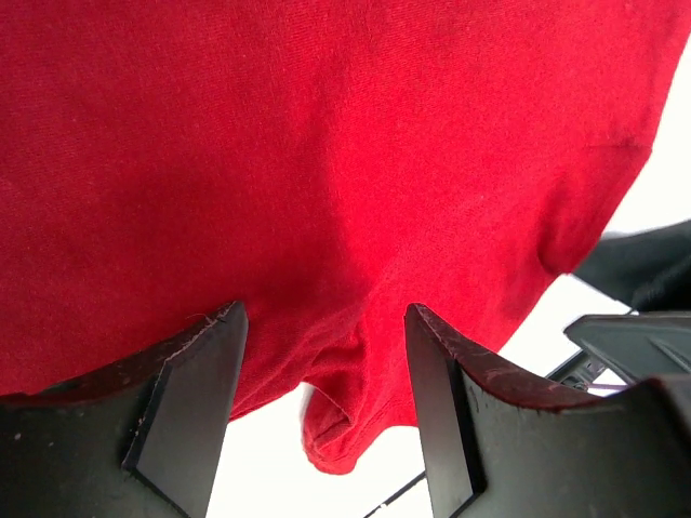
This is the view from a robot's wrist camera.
The spot at pixel (342, 135) nearer to the lens than the hem at pixel (337, 428)? -> yes
Distance of the spot at pixel (589, 80) from the lens in mm? -> around 189 mm
Between the spot at pixel (282, 343) and the spot at pixel (63, 321), which is nearer the lens? -> the spot at pixel (63, 321)
The spot at pixel (24, 26) is how far from the camera in mm? -> around 84 mm
